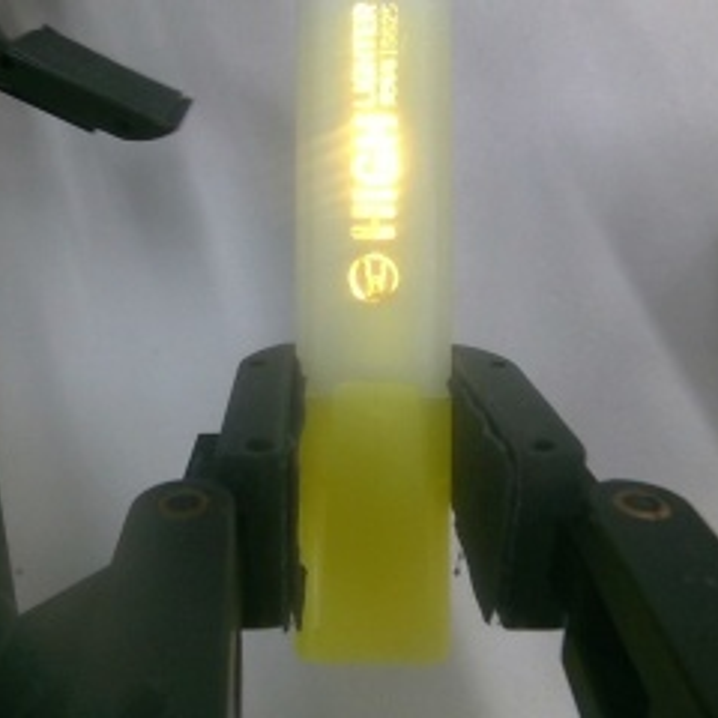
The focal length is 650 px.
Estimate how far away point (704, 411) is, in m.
0.16
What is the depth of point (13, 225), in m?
0.20
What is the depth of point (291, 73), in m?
0.20
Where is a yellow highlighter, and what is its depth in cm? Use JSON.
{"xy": [372, 109], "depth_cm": 8.4}
